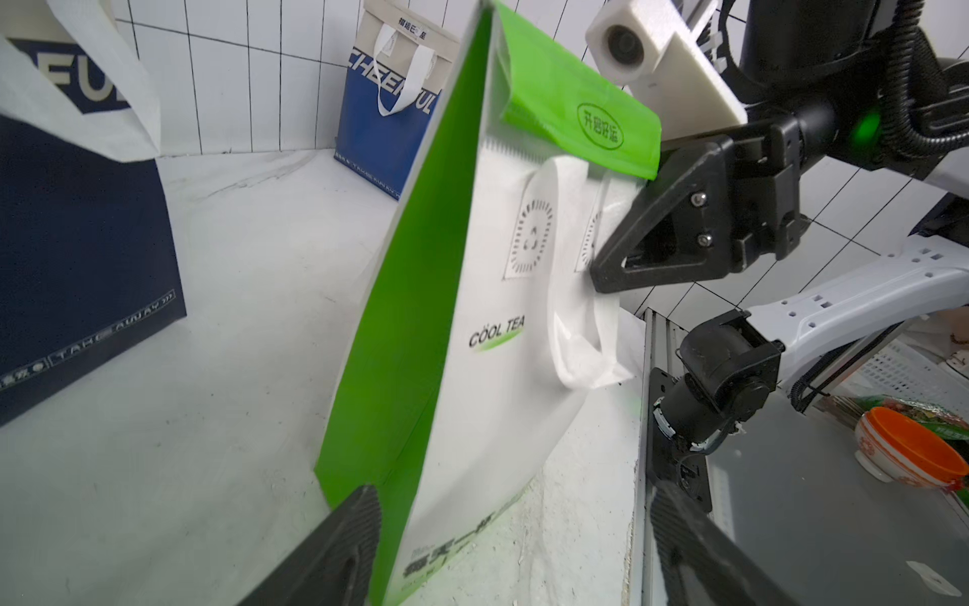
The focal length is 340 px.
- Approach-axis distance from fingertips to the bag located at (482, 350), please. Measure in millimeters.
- Around 41mm
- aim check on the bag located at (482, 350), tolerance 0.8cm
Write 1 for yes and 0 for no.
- 0
